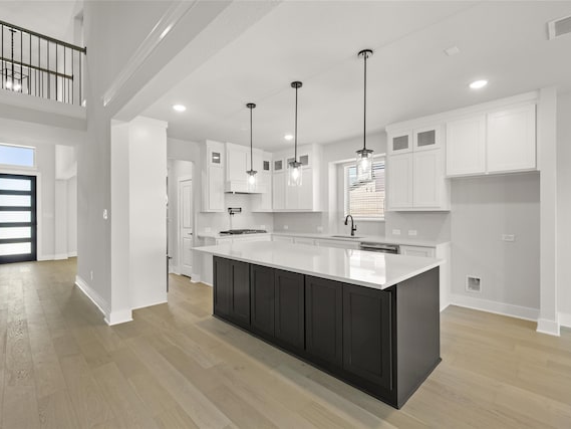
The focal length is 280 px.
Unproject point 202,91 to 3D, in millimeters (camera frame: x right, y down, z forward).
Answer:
(-959, -1407, 3249)

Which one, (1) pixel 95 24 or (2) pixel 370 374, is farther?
(1) pixel 95 24

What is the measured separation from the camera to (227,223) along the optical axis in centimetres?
587

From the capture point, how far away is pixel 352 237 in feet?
16.4

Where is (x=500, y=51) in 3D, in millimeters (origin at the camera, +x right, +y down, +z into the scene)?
(1844, -1398, 2483)

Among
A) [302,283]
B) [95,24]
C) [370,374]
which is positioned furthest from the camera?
[95,24]

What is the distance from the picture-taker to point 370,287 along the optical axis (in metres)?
2.02

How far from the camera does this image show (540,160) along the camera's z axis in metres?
3.32

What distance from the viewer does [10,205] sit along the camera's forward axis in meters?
7.45

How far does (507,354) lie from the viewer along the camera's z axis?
274 cm

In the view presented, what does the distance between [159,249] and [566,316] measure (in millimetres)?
5302

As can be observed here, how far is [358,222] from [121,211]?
3926mm

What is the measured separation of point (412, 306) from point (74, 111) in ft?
16.9

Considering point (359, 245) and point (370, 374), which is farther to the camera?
point (359, 245)

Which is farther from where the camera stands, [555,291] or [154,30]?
[555,291]

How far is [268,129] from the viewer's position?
15.3ft

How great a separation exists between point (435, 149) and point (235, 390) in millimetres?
3878

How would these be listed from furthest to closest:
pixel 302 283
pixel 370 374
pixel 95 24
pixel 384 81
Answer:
pixel 95 24 > pixel 384 81 > pixel 302 283 > pixel 370 374

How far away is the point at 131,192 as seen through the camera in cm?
390

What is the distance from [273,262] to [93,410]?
1629mm

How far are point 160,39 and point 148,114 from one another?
2090mm

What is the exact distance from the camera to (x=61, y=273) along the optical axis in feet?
20.4

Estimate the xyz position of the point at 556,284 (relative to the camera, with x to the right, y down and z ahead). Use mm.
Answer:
(3138, 814, 3361)
